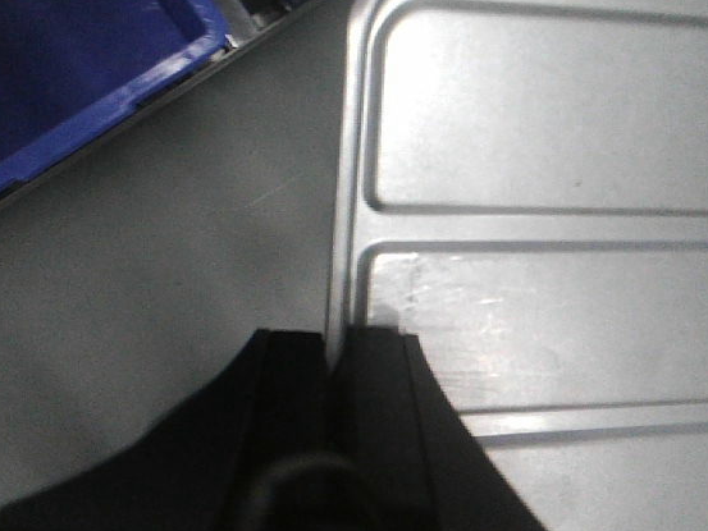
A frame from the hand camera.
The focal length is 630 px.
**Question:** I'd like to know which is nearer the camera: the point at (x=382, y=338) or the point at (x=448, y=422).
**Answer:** The point at (x=448, y=422)

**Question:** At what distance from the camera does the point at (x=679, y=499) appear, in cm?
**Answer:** 16.2 cm

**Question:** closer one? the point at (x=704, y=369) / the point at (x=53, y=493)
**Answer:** The point at (x=53, y=493)

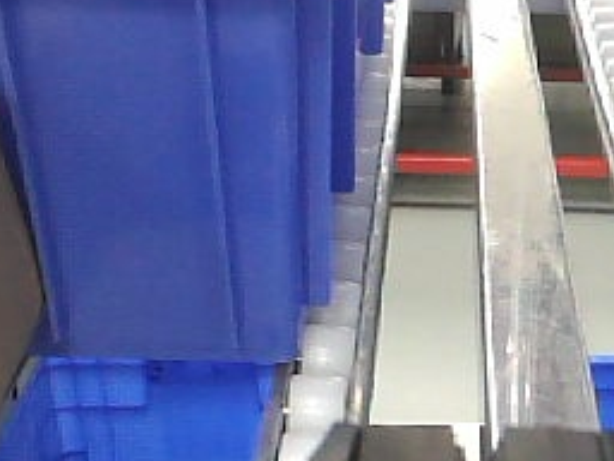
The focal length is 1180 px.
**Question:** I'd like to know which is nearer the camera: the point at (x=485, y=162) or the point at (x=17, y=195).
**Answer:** The point at (x=17, y=195)

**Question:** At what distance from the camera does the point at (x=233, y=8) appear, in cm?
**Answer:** 38.2 cm

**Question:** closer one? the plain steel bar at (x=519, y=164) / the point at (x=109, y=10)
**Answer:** The point at (x=109, y=10)

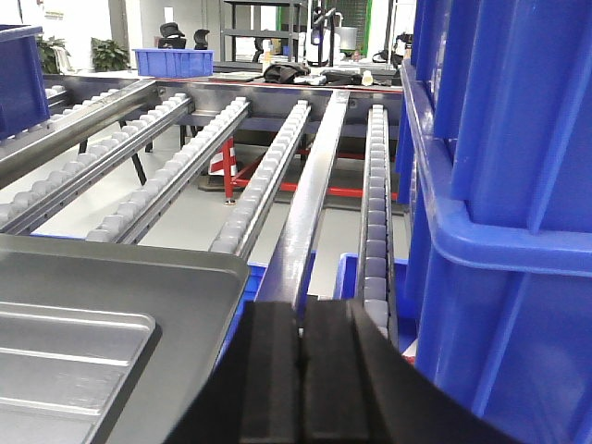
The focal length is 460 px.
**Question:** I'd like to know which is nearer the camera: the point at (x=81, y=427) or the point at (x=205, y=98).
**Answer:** The point at (x=81, y=427)

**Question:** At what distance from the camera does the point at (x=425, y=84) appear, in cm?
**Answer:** 52.8 cm

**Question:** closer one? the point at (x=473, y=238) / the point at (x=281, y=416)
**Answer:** The point at (x=281, y=416)

